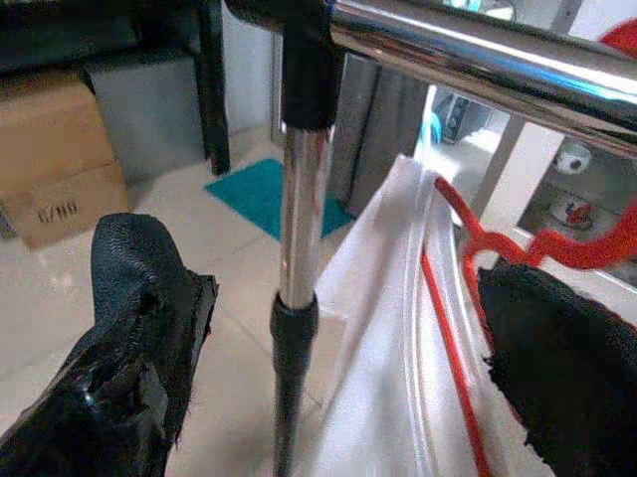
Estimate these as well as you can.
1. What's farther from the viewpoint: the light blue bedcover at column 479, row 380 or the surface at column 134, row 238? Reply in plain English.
I can't answer that: there isn't a light blue bedcover in the photo.
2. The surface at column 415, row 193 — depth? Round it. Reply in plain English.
I'd say 0.25 meters.
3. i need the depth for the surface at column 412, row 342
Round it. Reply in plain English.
Roughly 0.24 meters.
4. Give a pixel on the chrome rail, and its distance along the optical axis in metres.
column 468, row 60, 0.11 meters
